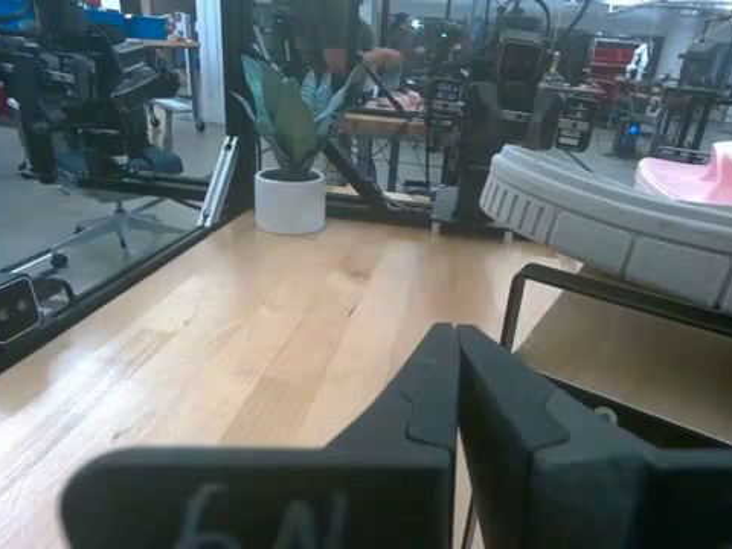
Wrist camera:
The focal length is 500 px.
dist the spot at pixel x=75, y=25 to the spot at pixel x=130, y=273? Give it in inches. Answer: Just about 18.8 in.
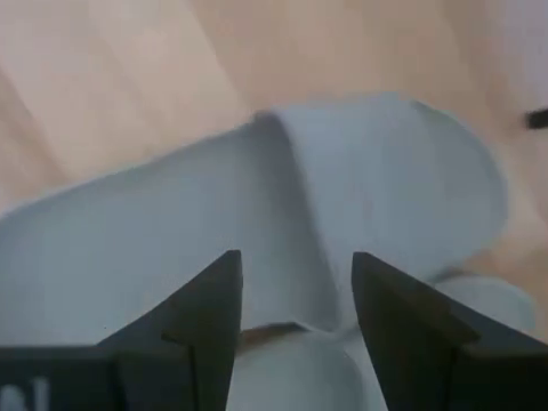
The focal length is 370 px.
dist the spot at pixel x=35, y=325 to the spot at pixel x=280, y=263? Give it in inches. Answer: Just about 4.0 in.
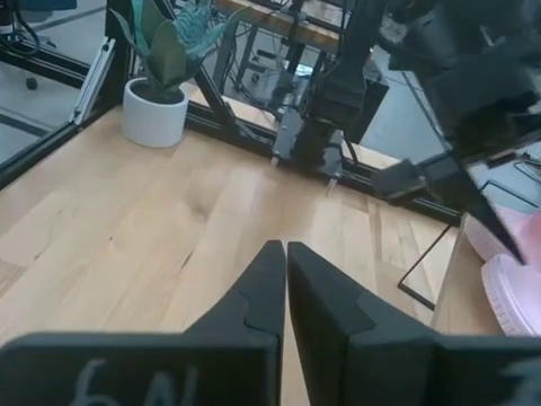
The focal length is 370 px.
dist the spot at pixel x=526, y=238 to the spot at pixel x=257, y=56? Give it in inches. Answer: Just about 132.7 in.
